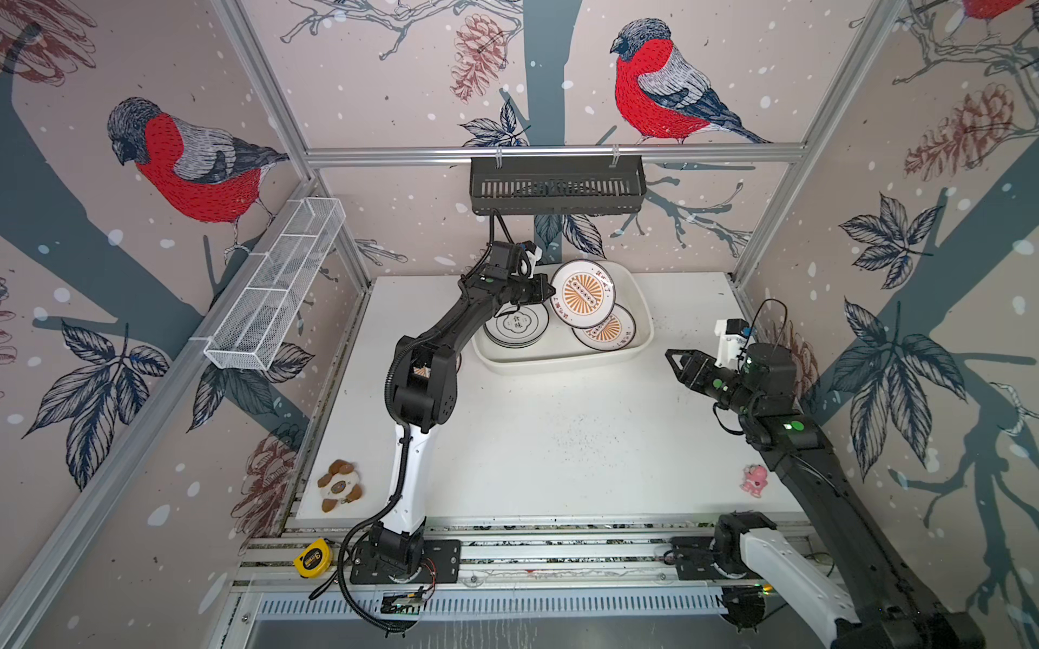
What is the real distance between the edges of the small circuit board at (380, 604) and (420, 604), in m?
0.08
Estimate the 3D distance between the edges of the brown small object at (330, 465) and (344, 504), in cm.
8.8
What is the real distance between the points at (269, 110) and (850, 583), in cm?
124.2
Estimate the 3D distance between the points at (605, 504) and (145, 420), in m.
0.79
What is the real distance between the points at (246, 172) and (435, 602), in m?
0.91
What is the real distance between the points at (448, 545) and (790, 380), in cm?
66.9
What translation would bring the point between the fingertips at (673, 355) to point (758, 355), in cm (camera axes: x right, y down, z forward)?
5.5, -2.2, -19.5
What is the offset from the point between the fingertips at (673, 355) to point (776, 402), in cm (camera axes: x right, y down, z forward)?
7.7, 4.7, -20.2
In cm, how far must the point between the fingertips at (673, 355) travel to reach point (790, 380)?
23.4
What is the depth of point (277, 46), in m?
0.78
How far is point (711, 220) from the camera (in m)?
1.12
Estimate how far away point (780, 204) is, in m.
1.04
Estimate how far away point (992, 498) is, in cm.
57.4
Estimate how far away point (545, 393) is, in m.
0.98
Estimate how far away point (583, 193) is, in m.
1.08
